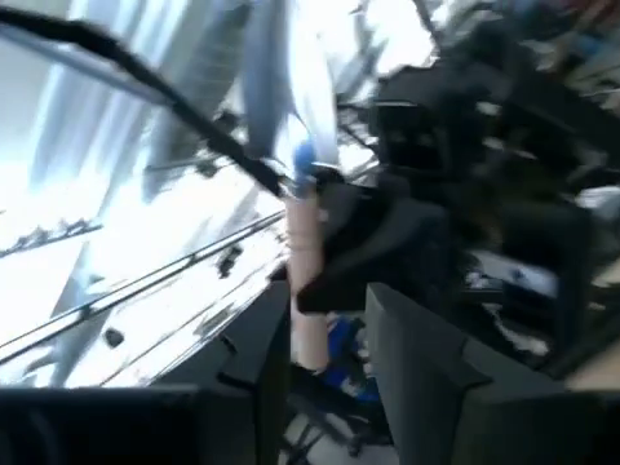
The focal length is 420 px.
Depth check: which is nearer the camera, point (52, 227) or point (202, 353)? point (202, 353)
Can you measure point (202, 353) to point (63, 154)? 302 centimeters
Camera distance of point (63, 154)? 260 centimeters
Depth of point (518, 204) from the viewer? 19 centimeters
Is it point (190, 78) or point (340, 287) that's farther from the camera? point (190, 78)
